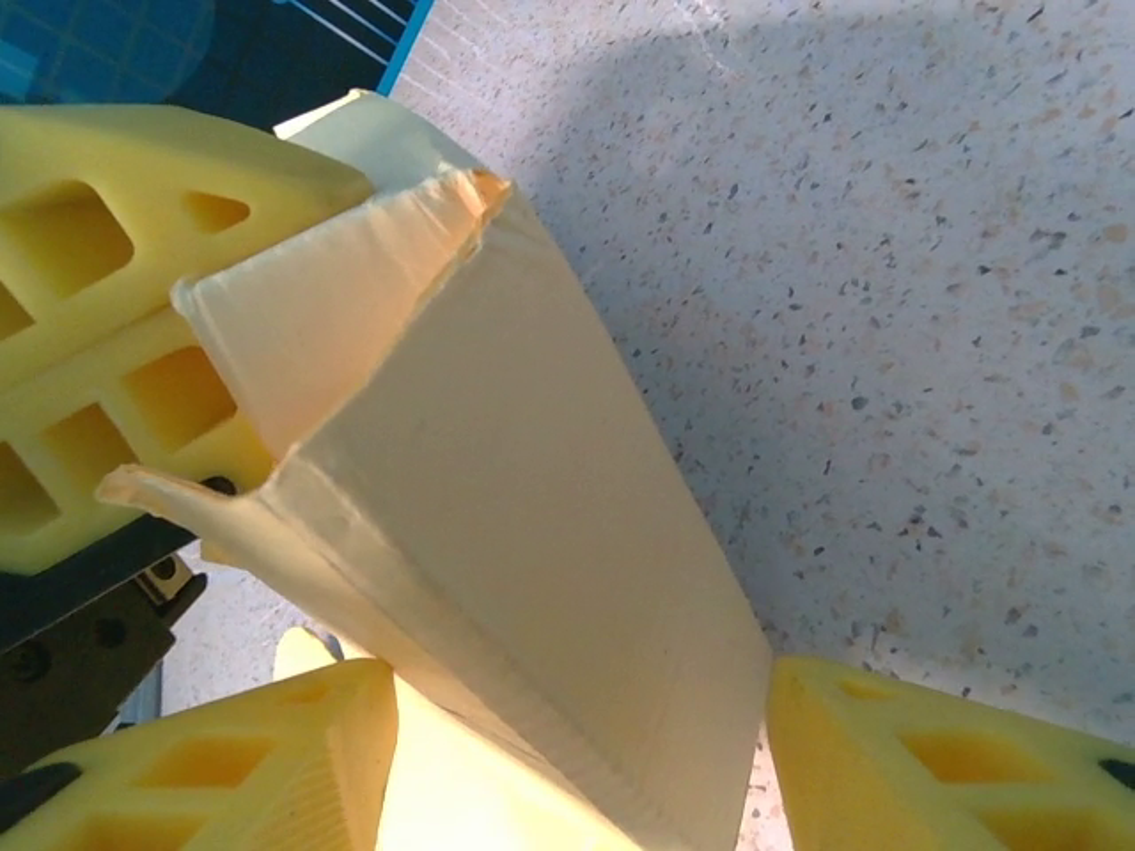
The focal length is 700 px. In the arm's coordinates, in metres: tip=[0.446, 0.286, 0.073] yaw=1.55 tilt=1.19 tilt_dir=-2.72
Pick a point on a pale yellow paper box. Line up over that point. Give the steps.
Pale yellow paper box: at (474, 506)
Where the gripper would land: (678, 706)
Gap right in the picture ≈ 0.021 m, after correcting for the viewing angle (in raw pixels, the point is left of the landing spot)
Gap up in the picture ≈ 0.009 m
Picture right, in the arm's axes = (cos(yaw), sin(yaw)) = (cos(1.55), sin(1.55)) = (0.021, 1.000)
Picture up, in the arm's axes = (-sin(yaw), cos(yaw)) = (-1.000, 0.021)
Move = gap right × picture right + gap up × picture up = 0.021 × (0.021, 1.000) + 0.009 × (-1.000, 0.021) = (-0.009, 0.021) m
Target = tip + move = (0.446, 0.286) + (-0.009, 0.021) = (0.437, 0.307) m
Distance to move = √((-0.009)² + 0.021²) = 0.023 m
Lined up already (within 0.02 m)? 0.023 ≥ 0.02, so no
